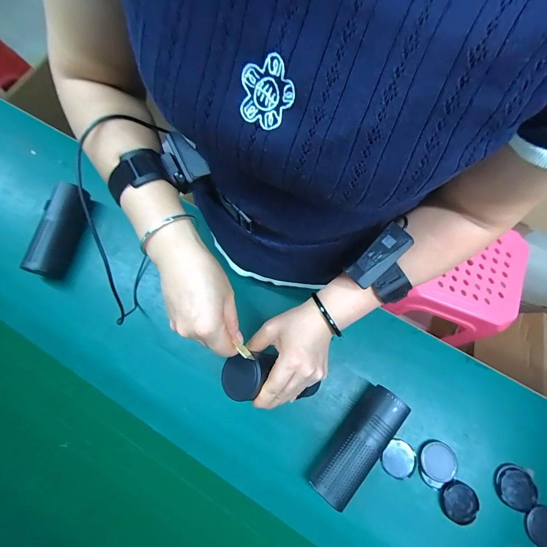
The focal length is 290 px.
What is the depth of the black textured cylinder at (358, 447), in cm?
42.2
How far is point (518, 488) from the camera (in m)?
0.416
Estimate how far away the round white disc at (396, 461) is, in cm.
43.3
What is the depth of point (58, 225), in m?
0.492
